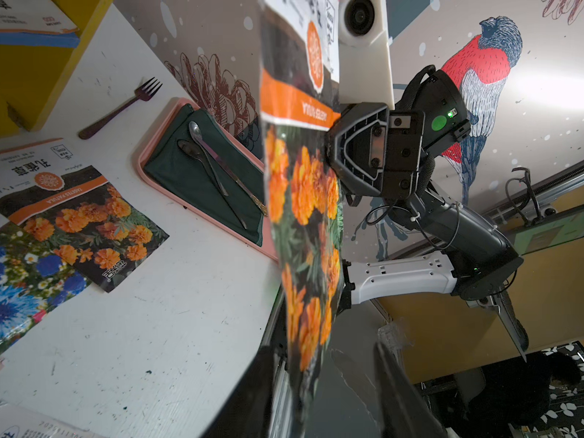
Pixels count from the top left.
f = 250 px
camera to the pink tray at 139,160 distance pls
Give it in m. Approx. 0.387 meters.
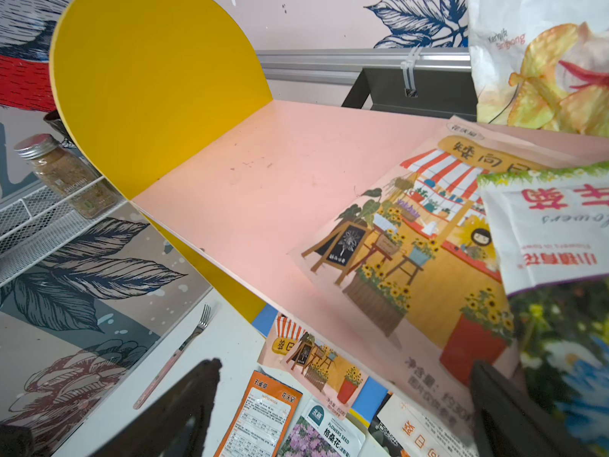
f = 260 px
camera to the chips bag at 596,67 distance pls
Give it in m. Approx. 0.171 meters.
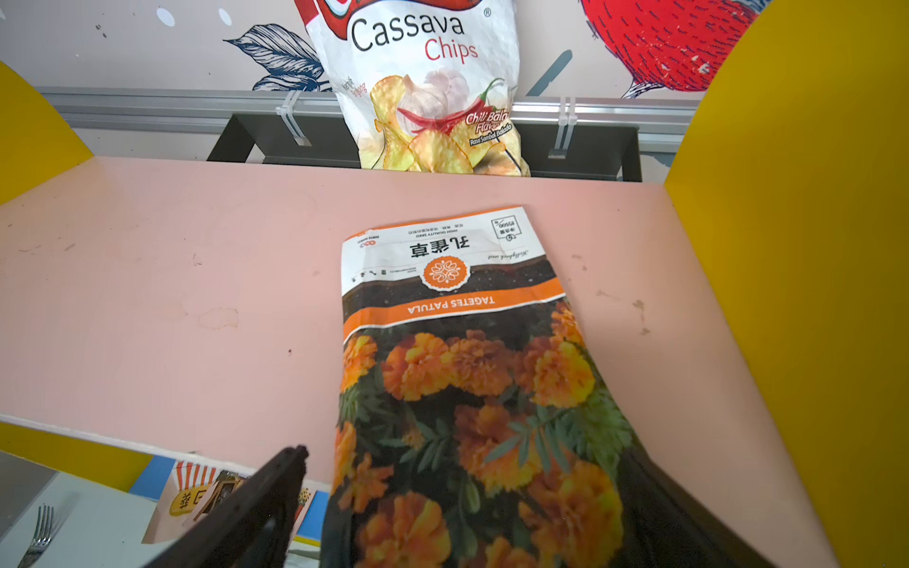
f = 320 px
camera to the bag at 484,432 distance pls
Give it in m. Approx. 0.114 meters.
